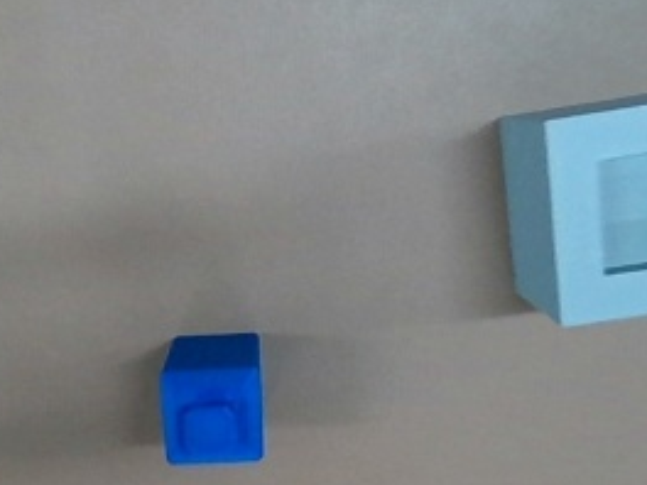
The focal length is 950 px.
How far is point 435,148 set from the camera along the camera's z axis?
1.570 feet

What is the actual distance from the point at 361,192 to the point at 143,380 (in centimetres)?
14.8

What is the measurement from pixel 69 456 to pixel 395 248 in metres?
0.204

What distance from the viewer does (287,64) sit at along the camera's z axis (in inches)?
18.40

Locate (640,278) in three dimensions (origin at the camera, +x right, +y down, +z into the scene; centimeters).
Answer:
(13.4, 1.6, 41.2)

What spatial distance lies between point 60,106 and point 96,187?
0.043 m

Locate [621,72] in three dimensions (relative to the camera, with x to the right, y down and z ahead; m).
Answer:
(0.143, -0.081, 0.479)

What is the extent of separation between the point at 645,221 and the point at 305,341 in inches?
6.83

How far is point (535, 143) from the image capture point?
419 mm

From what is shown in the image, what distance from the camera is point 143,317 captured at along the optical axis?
48.0cm

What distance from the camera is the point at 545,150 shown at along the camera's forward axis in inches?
16.06

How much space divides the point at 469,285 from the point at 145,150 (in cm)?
17.7

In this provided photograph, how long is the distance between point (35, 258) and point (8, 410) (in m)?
0.083

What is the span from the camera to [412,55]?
47.1 centimetres

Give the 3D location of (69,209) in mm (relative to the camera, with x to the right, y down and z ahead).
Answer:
(-127, -16, 470)

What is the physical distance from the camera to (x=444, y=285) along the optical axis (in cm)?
48.9

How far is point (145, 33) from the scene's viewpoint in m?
0.460

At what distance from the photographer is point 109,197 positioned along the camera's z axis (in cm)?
47.0
